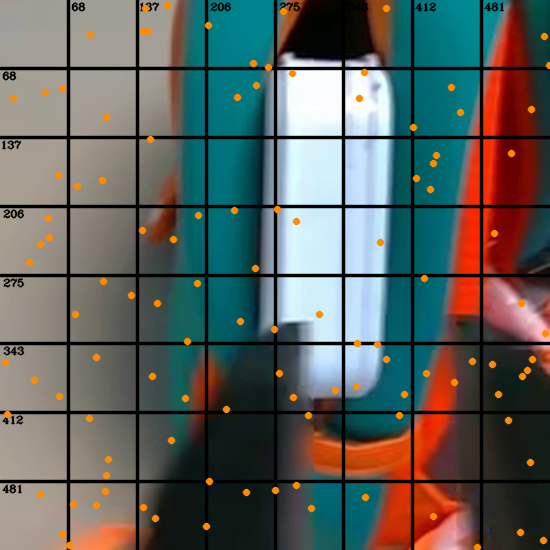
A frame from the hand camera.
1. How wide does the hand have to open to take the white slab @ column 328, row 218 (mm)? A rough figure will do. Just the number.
32
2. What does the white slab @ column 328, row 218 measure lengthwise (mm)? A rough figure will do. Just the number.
86
